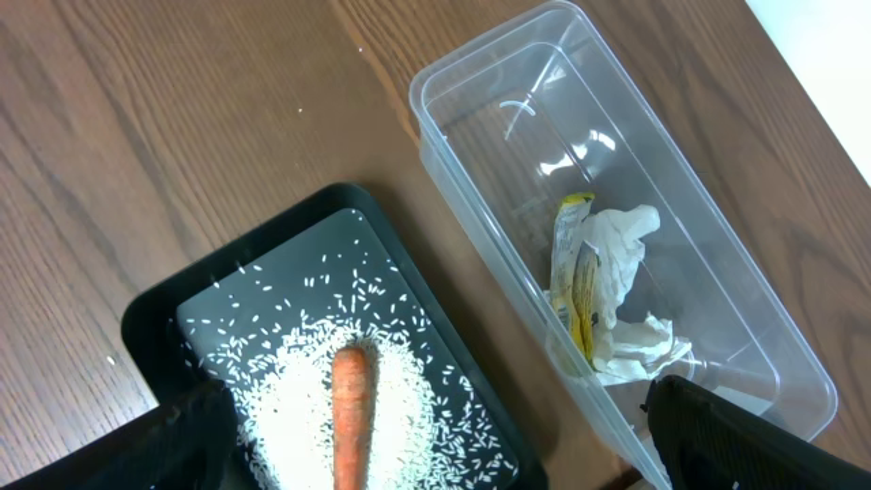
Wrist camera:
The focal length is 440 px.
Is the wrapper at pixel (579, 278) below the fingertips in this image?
No.

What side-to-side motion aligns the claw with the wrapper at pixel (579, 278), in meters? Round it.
It comes to 0.10 metres right.

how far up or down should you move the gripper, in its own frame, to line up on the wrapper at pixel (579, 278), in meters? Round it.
For the arm to point straight at the wrapper at pixel (579, 278), its up/down shift in the tool frame is 0.08 metres down.

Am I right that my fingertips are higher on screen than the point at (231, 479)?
Yes.

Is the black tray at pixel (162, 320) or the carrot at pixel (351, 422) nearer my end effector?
Closer one's the carrot.

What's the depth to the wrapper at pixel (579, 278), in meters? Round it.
Roughly 0.30 metres from the viewpoint.

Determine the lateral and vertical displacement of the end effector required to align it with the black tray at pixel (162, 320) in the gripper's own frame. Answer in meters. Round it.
It's 0.20 metres left and 0.12 metres down in the gripper's frame.

